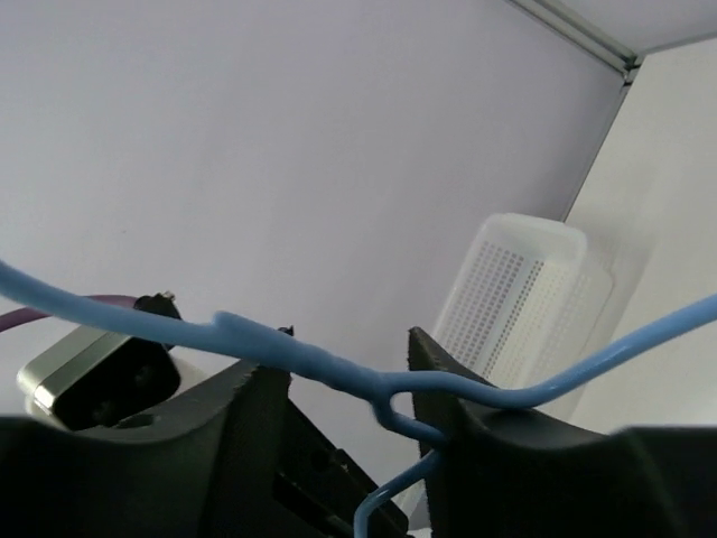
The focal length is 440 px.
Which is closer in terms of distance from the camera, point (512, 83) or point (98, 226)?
point (98, 226)

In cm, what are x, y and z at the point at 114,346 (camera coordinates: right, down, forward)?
(-8.6, 2.6, 15.5)

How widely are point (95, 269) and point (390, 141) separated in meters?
0.493

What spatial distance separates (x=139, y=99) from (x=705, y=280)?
75.2cm

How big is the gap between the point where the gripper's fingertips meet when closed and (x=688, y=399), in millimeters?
492

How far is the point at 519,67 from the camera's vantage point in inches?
28.29

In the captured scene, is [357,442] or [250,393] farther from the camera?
[357,442]

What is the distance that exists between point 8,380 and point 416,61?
0.798 meters

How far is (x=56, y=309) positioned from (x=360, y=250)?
0.663 m

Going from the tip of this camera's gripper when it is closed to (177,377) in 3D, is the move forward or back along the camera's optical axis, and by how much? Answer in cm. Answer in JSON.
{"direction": "forward", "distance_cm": 3.3}

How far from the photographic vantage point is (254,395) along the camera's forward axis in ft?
0.311

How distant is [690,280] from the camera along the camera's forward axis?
19.91 inches

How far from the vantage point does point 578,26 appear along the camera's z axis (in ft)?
2.303

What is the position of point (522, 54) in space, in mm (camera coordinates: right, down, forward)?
(269, -358, 713)

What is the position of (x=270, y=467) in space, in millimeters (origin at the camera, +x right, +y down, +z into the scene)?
(-23, 50, 112)

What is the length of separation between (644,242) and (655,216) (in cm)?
3.7

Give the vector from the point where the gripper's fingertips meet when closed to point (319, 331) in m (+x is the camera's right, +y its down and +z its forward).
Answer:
(-0.063, 0.081, 0.612)

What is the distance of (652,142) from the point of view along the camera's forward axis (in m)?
0.620

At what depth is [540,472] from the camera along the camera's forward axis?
0.048 m

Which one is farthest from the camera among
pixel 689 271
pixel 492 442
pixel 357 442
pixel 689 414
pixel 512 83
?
pixel 357 442

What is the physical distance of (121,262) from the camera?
66.0cm

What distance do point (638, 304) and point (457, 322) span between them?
0.974 ft

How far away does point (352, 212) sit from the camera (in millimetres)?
720

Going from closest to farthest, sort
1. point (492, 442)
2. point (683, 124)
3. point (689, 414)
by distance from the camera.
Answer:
point (492, 442), point (689, 414), point (683, 124)

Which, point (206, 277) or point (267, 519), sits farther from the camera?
point (206, 277)

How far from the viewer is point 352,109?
67.7 centimetres

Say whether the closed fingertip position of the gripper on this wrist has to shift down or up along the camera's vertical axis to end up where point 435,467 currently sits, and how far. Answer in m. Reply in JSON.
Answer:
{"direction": "down", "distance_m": 0.026}
